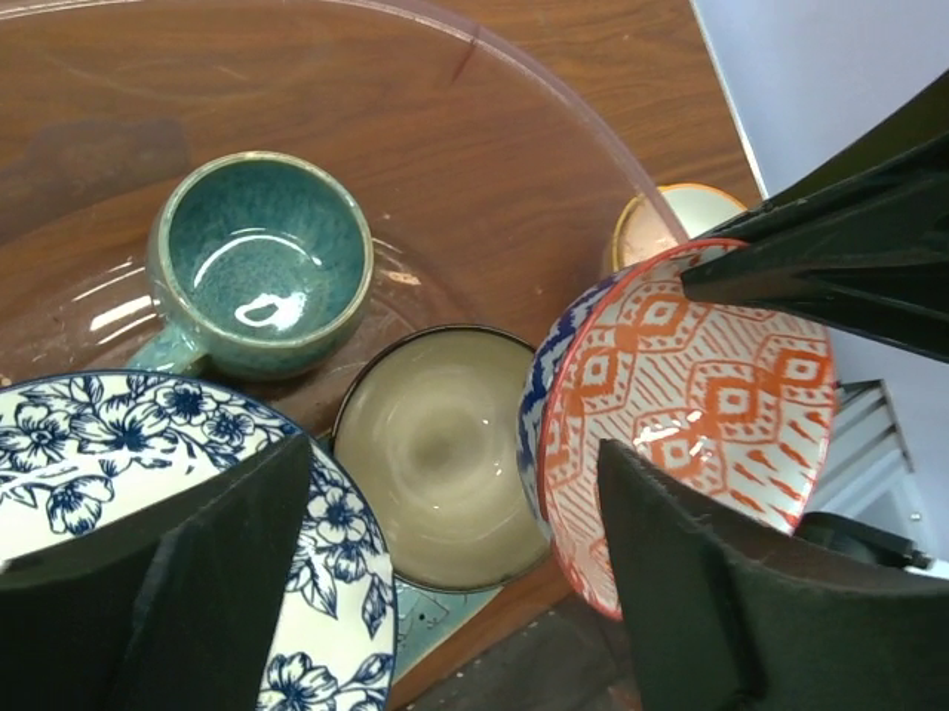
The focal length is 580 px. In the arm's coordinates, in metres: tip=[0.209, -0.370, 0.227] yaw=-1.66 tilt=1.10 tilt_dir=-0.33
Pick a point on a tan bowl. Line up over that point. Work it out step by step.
Tan bowl: at (426, 422)
Spot straight below the gripper: (343, 465)
Gap right in the image ≈ 0.055 m
Gap up in the image ≈ 0.026 m
Image right, in the arm's axes = (cos(yaw), sin(yaw)) = (cos(-1.66), sin(-1.66)) = (-0.089, -0.996)
Image up, in the arm's axes = (-sin(yaw), cos(yaw)) = (0.996, -0.089)
Move = gap right × image right + gap up × image up = 0.055 × (-0.089, -0.996) + 0.026 × (0.996, -0.089) = (0.021, -0.057) m
Target = tip + move = (0.209, -0.370) + (0.021, -0.057) = (0.230, -0.427) m
Distance to move = √(0.021² + (-0.057)²) = 0.061 m
Lined up before moving (within 0.02 m)? 0.061 ≥ 0.02, so no
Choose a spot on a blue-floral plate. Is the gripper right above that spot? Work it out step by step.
Blue-floral plate: at (97, 445)
Spot straight below the gripper: (343, 465)
Gap right in the image ≈ -0.098 m
Gap up in the image ≈ 0.007 m
Image right, in the arm's axes = (cos(yaw), sin(yaw)) = (cos(-1.66), sin(-1.66)) = (-0.089, -0.996)
Image up, in the arm's axes = (-sin(yaw), cos(yaw)) = (0.996, -0.089)
Move = gap right × image right + gap up × image up = -0.098 × (-0.089, -0.996) + 0.007 × (0.996, -0.089) = (0.016, 0.097) m
Target = tip + move = (0.209, -0.370) + (0.016, 0.097) = (0.225, -0.273) m
Distance to move = √(0.016² + 0.097²) = 0.098 m
Lined up (within 0.02 m)? 0.098 ≥ 0.02, so no
